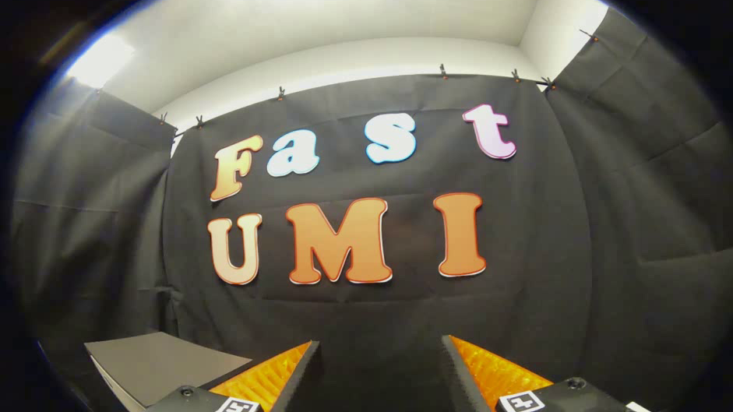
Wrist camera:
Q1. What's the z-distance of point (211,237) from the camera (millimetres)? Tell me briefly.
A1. The depth is 1049 mm.

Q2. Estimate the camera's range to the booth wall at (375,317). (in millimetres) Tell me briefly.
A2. Roughly 773 mm.

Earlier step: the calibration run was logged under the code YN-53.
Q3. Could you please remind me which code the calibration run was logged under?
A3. YN-53

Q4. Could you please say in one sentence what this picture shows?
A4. A wide-angle view from a gripper shows large colourful cut-out letters fixed to a black fabric backdrop.

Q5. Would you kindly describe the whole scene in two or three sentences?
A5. Dark, creased cloth hangs around the space like a booth, with clips along its top edge and a white wall and ceiling above. Two rows of decorative letters are displayed on the back cloth. Two gripper fingers with yellow-orange pads reach in from the bottom, and a grey flat-topped object sits at the lower left.

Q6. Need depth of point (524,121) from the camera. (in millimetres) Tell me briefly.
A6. 858 mm, roughly.

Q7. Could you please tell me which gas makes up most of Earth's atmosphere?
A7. Nitrogen

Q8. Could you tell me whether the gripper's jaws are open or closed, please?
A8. They are open.

